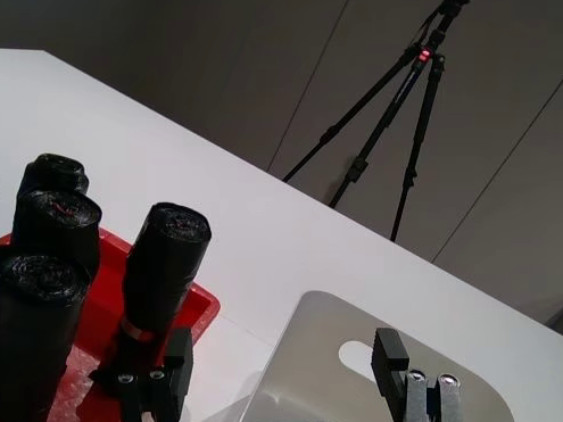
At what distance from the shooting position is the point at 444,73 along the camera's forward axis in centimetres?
183.3

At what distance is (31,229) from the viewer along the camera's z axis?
0.24 meters

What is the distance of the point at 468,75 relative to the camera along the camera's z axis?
5.941 feet

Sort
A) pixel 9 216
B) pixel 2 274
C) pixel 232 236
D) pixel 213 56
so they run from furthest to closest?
pixel 213 56 > pixel 232 236 > pixel 9 216 > pixel 2 274

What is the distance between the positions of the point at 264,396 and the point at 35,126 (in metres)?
0.55

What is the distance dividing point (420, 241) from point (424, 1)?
102.3cm

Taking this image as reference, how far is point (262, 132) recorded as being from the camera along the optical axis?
2.16m

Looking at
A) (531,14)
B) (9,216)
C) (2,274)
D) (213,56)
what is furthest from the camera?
(213,56)

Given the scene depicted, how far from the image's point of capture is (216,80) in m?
2.13

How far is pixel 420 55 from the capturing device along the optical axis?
1123 mm

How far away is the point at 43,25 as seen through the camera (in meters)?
1.68

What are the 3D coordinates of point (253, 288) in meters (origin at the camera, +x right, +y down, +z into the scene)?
(-0.038, 0.102, 0.586)

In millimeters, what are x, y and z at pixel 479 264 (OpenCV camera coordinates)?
(904, 246, 2083)

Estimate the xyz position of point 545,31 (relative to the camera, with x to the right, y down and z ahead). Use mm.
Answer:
(964, -658, 1690)

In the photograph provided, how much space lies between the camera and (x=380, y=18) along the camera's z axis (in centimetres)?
185.1

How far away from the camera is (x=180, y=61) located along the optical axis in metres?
2.15

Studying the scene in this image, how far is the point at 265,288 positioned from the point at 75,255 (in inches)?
14.71

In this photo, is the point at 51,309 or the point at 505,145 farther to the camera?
the point at 505,145

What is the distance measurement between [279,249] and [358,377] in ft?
0.96

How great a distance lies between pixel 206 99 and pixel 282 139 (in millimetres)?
425

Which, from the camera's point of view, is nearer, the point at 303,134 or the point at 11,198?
the point at 11,198

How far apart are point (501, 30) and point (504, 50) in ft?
0.25

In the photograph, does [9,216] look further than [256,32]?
No
